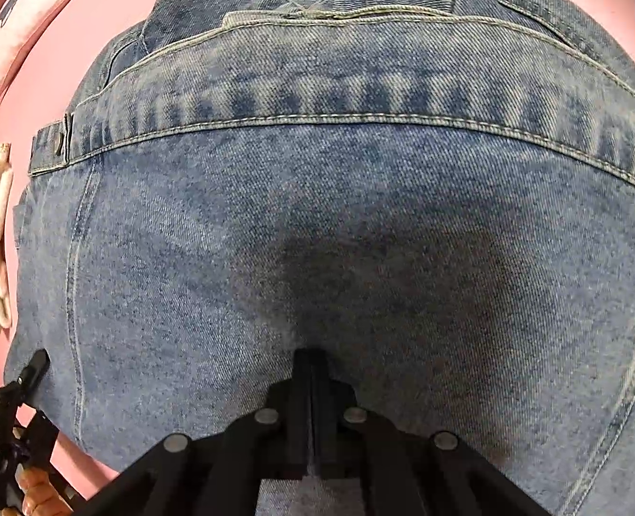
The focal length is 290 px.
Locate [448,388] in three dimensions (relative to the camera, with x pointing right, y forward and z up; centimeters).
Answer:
(5.1, 9.6, -4.9)

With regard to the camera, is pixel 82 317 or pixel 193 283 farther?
pixel 82 317

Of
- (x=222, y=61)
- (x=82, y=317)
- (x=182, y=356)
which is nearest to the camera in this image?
(x=222, y=61)

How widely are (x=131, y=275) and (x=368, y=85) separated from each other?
0.469ft

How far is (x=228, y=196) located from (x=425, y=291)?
0.276 feet

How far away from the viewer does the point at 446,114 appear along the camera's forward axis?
0.09 metres

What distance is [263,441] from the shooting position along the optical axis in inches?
2.71

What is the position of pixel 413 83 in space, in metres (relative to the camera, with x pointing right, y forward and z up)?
(0.034, 0.087, 0.063)

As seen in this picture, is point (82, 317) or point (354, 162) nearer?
point (354, 162)

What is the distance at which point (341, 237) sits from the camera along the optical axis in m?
0.10

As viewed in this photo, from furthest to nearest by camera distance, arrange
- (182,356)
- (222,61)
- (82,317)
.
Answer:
(82,317) → (182,356) → (222,61)

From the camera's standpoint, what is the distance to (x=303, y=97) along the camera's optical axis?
0.10 metres

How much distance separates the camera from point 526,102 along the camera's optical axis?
7.3 cm

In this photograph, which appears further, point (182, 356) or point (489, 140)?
point (182, 356)

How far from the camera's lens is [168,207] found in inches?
4.81

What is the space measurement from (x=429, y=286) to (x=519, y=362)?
4.9 centimetres

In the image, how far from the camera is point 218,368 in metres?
0.12

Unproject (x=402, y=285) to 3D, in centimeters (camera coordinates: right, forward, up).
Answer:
(3.0, 9.8, -0.9)

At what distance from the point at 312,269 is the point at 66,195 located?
0.20 meters

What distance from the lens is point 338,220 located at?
0.10 meters

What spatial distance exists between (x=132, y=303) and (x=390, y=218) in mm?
135

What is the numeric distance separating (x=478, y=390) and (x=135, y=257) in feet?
0.56

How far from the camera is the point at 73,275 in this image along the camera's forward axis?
15.0 cm
